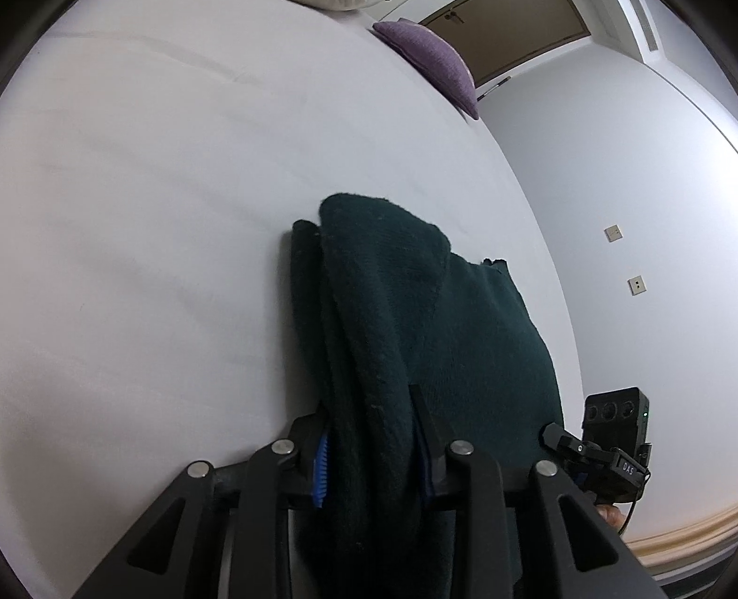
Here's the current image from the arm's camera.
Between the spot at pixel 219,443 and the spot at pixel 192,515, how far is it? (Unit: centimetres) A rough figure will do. 3
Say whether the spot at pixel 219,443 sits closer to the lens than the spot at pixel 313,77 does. yep
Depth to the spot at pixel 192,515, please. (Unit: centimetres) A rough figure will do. 4
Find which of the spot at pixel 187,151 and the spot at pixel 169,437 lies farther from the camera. spot at pixel 187,151
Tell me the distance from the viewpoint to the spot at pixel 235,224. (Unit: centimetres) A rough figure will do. 11
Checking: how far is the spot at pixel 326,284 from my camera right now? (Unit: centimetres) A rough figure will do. 11
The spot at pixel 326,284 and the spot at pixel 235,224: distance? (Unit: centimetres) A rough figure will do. 5
